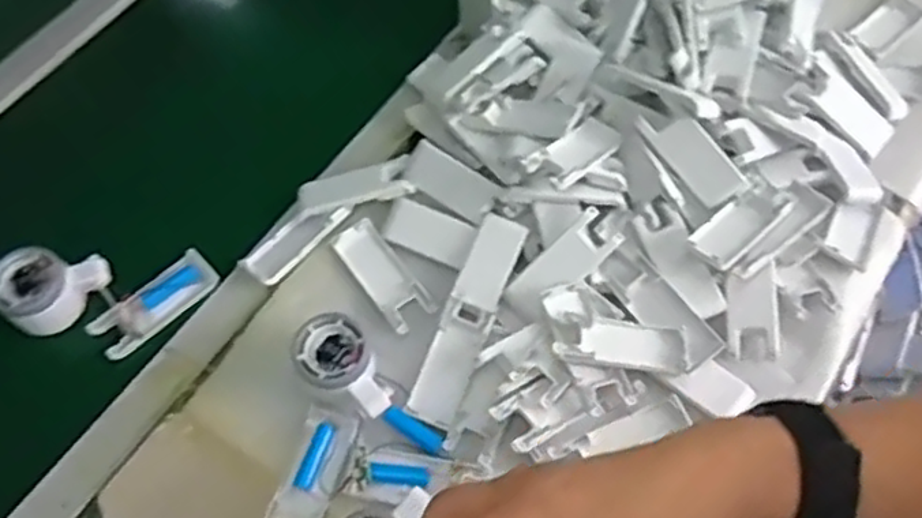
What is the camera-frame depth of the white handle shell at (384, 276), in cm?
68.7
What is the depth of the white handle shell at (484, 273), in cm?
67.4
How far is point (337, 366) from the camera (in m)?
0.602
